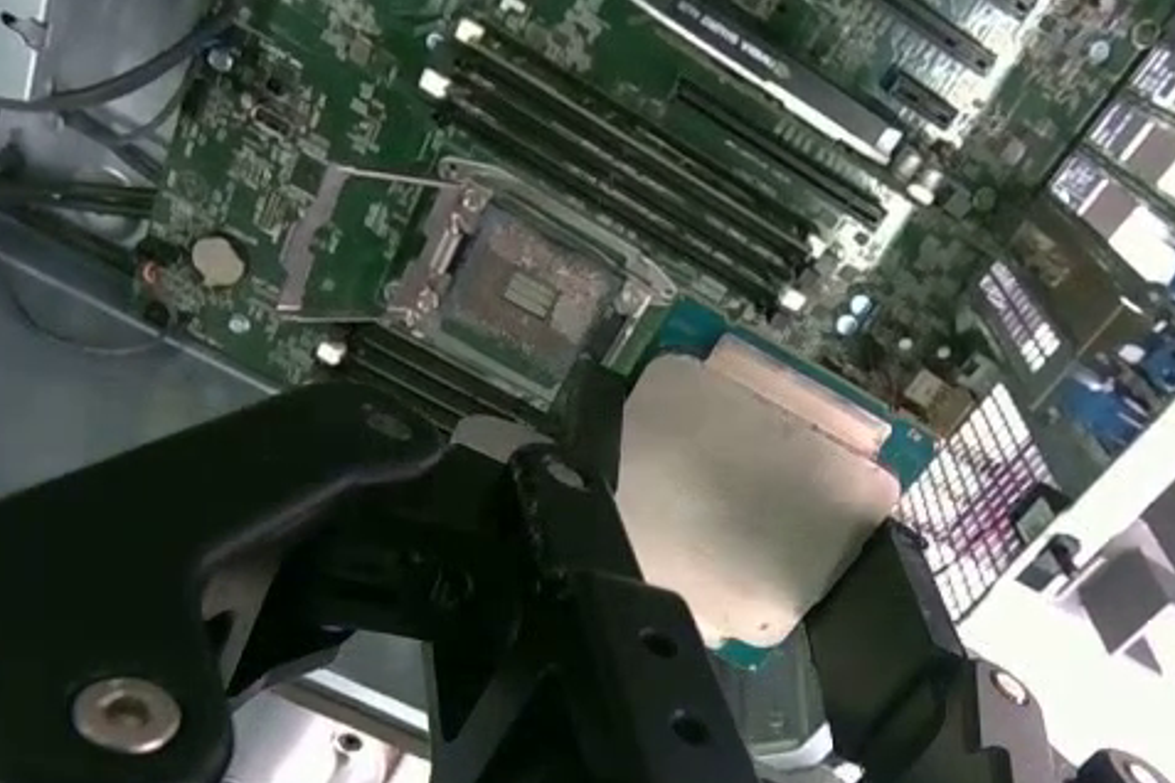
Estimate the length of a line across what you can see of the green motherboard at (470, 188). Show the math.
Physical size ~ 33.2 cm
Edge pixels: (163, 188), (1040, 188)
Size in the image = 1040 - 163 = 877 px
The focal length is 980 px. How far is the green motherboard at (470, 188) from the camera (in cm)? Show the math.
Depth = focal length * physical size / size in the image = 980 * 33.2 / 877 = 37.1 cm
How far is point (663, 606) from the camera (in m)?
0.091
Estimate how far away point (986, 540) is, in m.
0.302
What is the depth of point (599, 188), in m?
0.364
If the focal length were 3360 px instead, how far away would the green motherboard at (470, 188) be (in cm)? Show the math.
Depth = focal length * physical size / size in the image = 3360 * 33.2 / 877 = 127.2 cm
